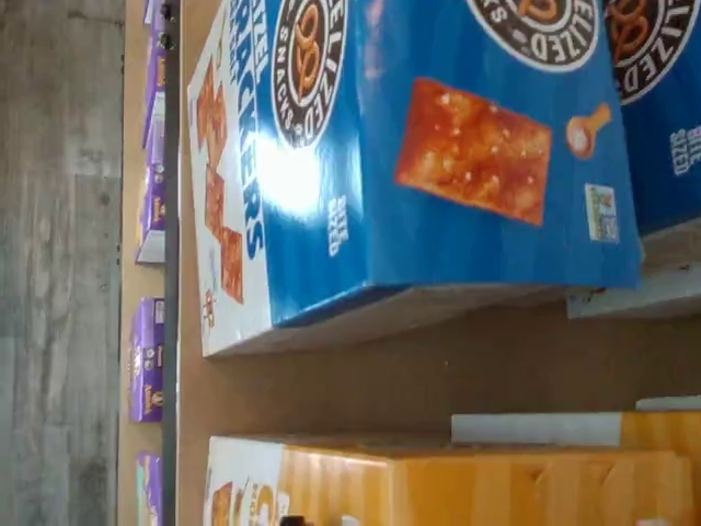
Query: Say the depth of point (169,233).
Result: 38.1 cm
Query: What distance is point (561,301) from the camera at?
Result: 40.9 cm
Query: When you look at this picture and think about how far things are from the camera, which would you say is nearer, point (485,32) or point (196,495)?
Result: point (485,32)
